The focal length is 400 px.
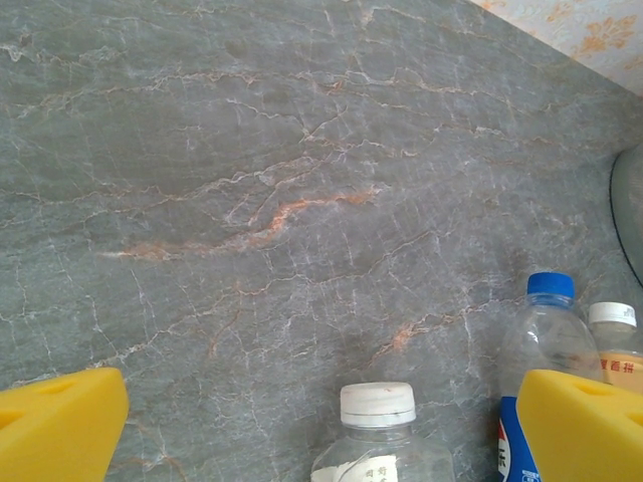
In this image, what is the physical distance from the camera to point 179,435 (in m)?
0.19

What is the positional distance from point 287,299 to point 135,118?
135 mm

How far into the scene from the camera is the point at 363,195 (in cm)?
27.9

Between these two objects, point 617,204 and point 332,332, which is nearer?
point 332,332

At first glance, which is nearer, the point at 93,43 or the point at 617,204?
the point at 93,43

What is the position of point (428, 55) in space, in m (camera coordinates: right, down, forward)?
(0.099, -0.165, 0.348)

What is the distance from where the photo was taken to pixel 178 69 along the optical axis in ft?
0.79

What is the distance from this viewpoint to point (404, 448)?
203mm

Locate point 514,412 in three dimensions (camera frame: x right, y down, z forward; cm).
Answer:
(12.8, 11.0, 25.3)

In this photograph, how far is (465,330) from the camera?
0.953 ft

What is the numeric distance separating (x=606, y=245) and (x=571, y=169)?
0.09 m

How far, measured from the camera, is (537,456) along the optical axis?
0.09 m

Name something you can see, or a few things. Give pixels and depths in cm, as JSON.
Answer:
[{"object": "white-capped bottle", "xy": [377, 422], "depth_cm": 19.8}, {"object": "blue-capped bottle", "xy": [547, 321], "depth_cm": 26.9}]

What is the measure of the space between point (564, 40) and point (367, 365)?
443mm

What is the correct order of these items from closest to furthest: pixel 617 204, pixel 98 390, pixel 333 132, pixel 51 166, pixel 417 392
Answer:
1. pixel 98 390
2. pixel 51 166
3. pixel 417 392
4. pixel 333 132
5. pixel 617 204

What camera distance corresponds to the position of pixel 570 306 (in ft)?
0.92

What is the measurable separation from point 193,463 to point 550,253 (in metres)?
0.33

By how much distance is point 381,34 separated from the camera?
1.077 feet
